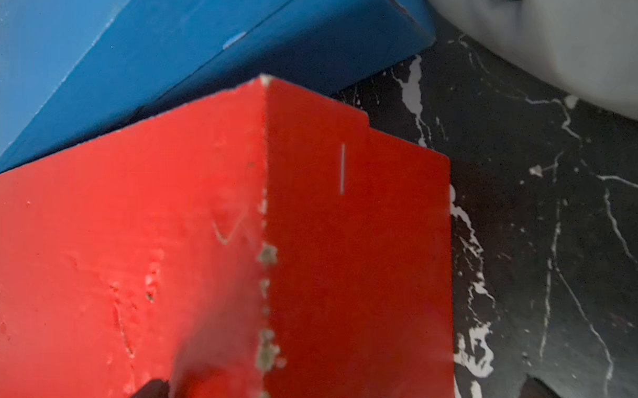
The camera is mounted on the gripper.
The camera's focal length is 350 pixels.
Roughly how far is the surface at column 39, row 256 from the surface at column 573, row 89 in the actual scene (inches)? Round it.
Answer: ~10 in
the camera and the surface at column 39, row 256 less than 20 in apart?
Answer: Yes.
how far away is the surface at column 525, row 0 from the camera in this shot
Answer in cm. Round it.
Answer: 12 cm or so.
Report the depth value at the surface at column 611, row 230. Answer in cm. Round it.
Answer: Maybe 12 cm.
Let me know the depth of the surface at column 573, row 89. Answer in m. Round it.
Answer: Maybe 0.12 m.
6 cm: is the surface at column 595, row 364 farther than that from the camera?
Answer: Yes.
